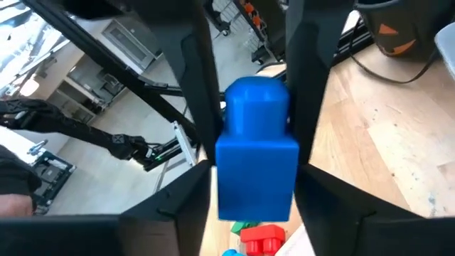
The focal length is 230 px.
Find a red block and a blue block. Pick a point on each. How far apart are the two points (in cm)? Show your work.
Red block: pixel (263, 237), depth ≈ 34.0 cm
Blue block: pixel (257, 144), depth ≈ 8.5 cm
Gap across the image ≈ 16.1 cm
Depth gap = 34.0 − 8.5 = 25.5 cm
Total distance = √(gap across the image² + depth gap²) = √(16.1² + 25.5²) = 30.2 cm
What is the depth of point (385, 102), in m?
0.378
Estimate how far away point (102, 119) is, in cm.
533.4
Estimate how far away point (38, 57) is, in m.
4.209
